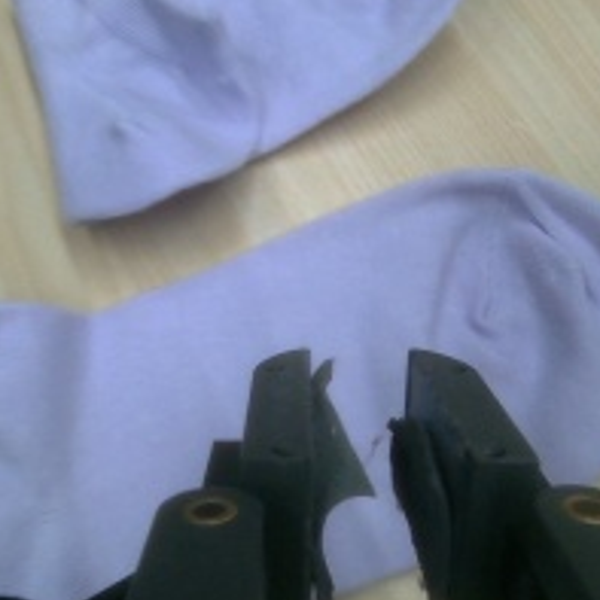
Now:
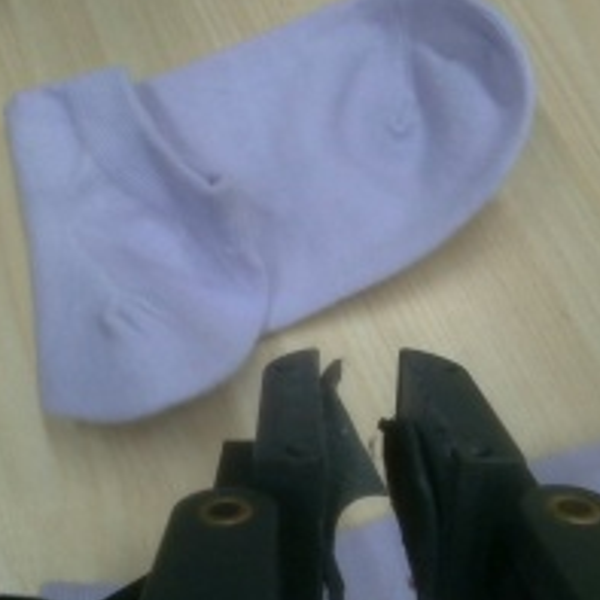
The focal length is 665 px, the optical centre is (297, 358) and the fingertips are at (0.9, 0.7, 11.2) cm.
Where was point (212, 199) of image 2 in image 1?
[203, 26]
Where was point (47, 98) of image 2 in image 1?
out of view
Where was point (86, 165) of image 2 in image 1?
[88, 23]
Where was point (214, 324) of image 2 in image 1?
[211, 136]
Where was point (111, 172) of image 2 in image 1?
[110, 25]
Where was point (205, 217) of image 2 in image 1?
[198, 50]
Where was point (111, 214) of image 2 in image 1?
[113, 62]
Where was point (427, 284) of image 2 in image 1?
[397, 109]
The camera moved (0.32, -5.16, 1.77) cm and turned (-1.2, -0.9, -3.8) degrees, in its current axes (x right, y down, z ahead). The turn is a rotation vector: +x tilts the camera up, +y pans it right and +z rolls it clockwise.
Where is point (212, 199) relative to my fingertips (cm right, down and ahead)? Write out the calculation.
Match in image 1: (203, 26)
Lens distortion: small
Corrected for the turn = (203, 26) rotated by (1.2, 0.9, 3.8) degrees = (236, 4)
Parallax in y = 4 - 199 = -195 px
Pixels from centre = 4 - 358 = -354 px
Depth = (focal length * move down - pixels from centre * move ahead) / parallax = (665 * (-5.16) - (-354) * 1.77) / (-195) = (-3431.4 - (-626.58)) / (-195) = -2804.82 / (-195) = 14.4 cm
Right of the camera = (x - centre x) * depth / focal length = (212 - 297) * 14.4 / 665 = -1.8 cm
Down from the camera = (y - centre y) * depth / focal length = (199 - 358) * 14.4 / 665 = -3.4 cm
From the fingertips = (right, down, depth) - fingertips = (-1.8, -3.4, 14.4) - (0.9, 0.7, 11.2) = (-2.7, -4.1, 3.2) cm
If I closed now, would that point be between the fingertips? no
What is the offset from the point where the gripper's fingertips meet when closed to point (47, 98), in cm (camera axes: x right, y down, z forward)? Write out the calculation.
Match in image 1: out of view, so can't triangulate
Depth by eye ≈ 16.8 cm
Right of the camera = (x - centre x) * depth / focal length = (47 - 297) * 16.8 / 665 = -6.3 cm
Down from the camera = (y - centre y) * depth / focal length = (98 - 358) * 16.8 / 665 = -6.6 cm
From the fingertips = (right, down, depth) - fingertips = (-6.3, -6.6, 16.8) - (0.9, 0.7, 11.2) = (-7.2, -7.3, 5.6) cm
If I closed now, would that point be between the fingertips? no
